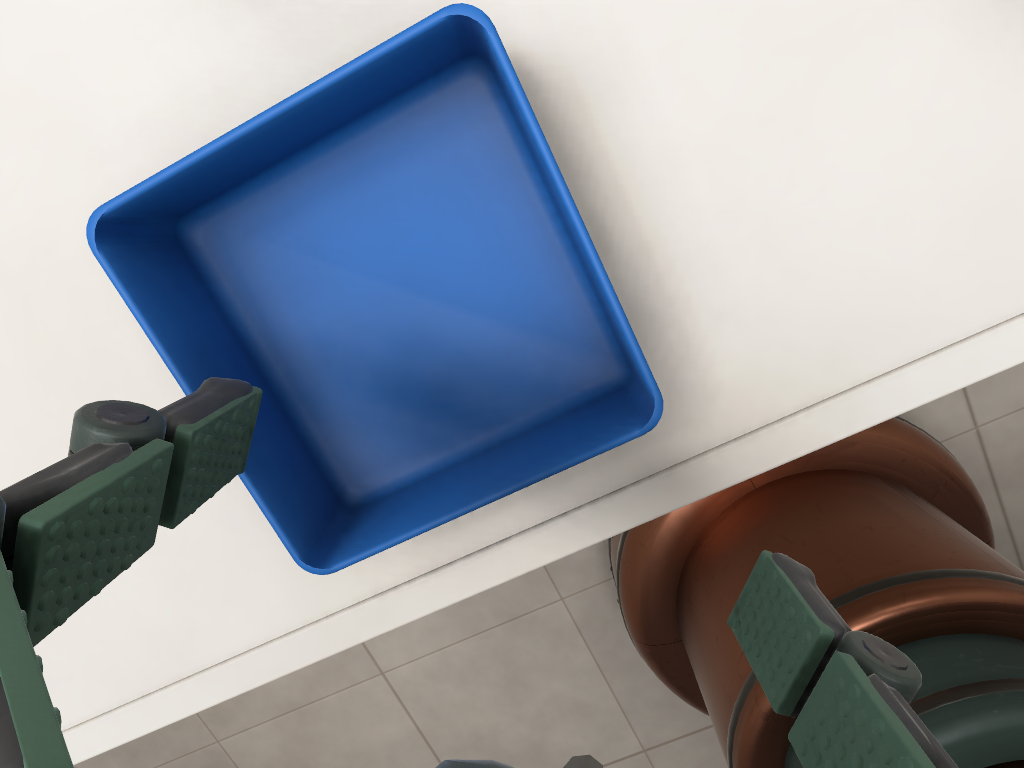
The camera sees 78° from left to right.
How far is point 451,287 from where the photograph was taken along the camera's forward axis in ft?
0.744

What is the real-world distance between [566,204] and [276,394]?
132mm

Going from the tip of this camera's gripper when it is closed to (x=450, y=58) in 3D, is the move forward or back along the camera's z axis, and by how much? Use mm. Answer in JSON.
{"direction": "forward", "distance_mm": 27}

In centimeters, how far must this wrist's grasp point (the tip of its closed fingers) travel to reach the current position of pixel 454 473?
6.5

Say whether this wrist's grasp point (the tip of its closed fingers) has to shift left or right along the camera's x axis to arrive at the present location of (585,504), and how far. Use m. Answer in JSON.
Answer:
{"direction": "right", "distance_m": 0.031}

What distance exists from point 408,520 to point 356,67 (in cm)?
13.7

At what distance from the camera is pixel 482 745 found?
3.858 feet

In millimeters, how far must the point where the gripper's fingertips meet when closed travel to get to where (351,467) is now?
99

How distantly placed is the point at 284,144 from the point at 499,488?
0.418 ft

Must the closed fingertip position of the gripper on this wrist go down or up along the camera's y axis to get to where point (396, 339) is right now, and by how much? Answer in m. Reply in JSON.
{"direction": "up", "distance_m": 0.050}

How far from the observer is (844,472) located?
789mm

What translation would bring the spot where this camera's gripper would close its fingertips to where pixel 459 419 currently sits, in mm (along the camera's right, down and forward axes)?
(-18, -20, 71)

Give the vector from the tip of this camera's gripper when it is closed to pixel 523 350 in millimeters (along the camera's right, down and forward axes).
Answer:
(6, -46, 63)

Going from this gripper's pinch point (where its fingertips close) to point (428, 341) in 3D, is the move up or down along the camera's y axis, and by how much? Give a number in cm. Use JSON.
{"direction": "up", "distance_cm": 5.0}

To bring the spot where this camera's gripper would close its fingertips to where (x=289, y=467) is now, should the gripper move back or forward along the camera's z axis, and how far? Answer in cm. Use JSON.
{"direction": "forward", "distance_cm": 5.4}

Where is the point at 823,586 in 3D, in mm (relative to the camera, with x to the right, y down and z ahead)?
(301, 196, 606)

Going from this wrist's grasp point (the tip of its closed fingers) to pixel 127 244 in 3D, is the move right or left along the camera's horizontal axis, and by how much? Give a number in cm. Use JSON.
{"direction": "left", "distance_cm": 11.6}

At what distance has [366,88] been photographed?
184mm

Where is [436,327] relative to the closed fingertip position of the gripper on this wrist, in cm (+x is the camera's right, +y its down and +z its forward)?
(-2.6, -5.5, 6.2)

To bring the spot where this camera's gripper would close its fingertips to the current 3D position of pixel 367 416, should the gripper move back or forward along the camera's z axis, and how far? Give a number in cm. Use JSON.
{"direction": "forward", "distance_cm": 7.2}
